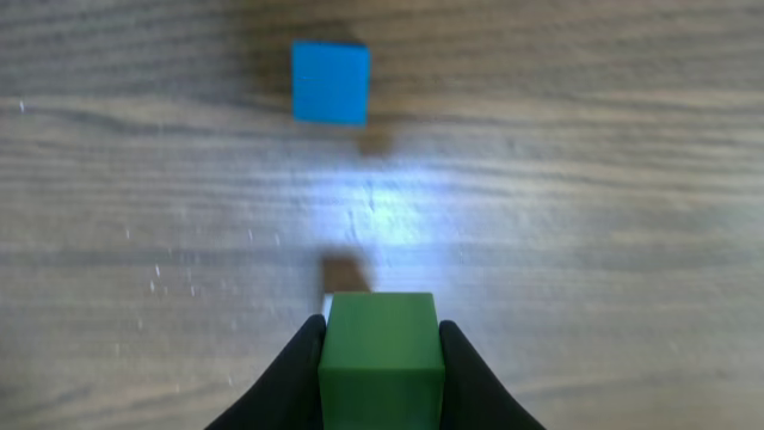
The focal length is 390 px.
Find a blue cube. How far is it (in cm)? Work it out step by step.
Location: (330, 65)
Opposite edges: (327, 122), (332, 43)
Size in pixels = √((332 - 327)² + (122 - 43)²) = 79 px
Physical size ≈ 2.6 cm
Distance = focal length · physical size / size in pixels = 390 · 2.6 / 79 = 12.8 cm
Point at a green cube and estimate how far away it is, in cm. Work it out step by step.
Location: (380, 368)
Opposite edges: (321, 361), (442, 361)
Size in pixels = 442 - 321 = 121 px
Physical size ≈ 2.4 cm
Distance = focal length · physical size / size in pixels = 390 · 2.4 / 121 = 7.7 cm
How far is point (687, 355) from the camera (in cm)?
23.2
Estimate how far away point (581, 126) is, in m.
0.173
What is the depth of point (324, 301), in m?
0.209
